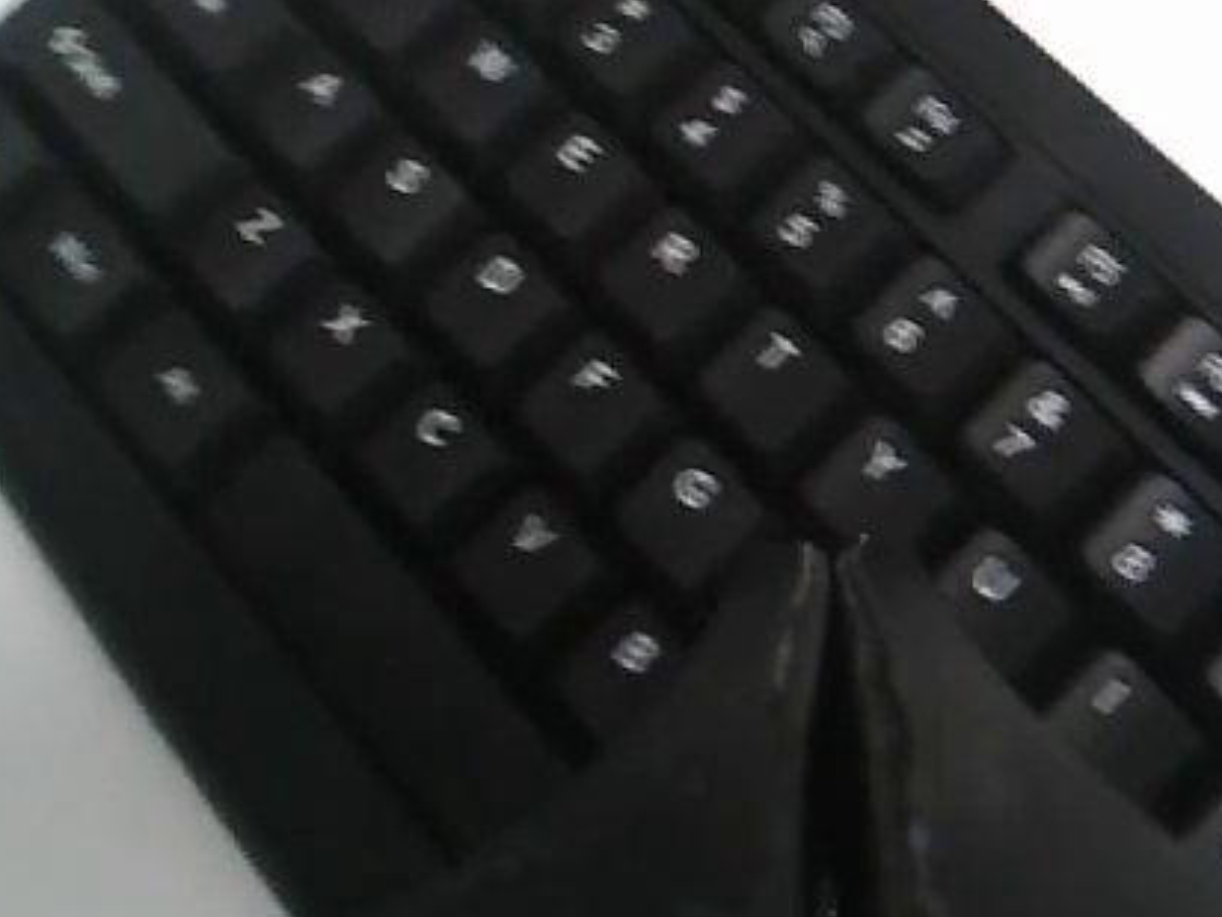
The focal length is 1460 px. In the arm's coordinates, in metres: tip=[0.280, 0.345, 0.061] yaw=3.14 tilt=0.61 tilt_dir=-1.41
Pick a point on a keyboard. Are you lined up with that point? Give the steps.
Keyboard: at (505, 209)
Spot straight below the gripper: (862, 714)
Gap right in the image ≈ -0.048 m
Gap up in the image ≈ 0.064 m
Image right, in the arm's axes = (cos(yaw), sin(yaw)) = (cos(3.14), sin(3.14)) = (-1.000, 0.002)
Image up, in the arm's axes = (-sin(yaw), cos(yaw)) = (-0.002, -1.000)
Move = gap right · image right + gap up · image up = -0.048 · (-1.000, 0.002) + 0.064 · (-0.002, -1.000) = (0.048, -0.064) m
New position = tip + move = (0.280, 0.345) + (0.048, -0.064) = (0.328, 0.281) m
Distance to move = √(0.048² + (-0.064)²) = 0.080 m
Lined up (within 0.02 m)? 0.080 ≥ 0.02, so no
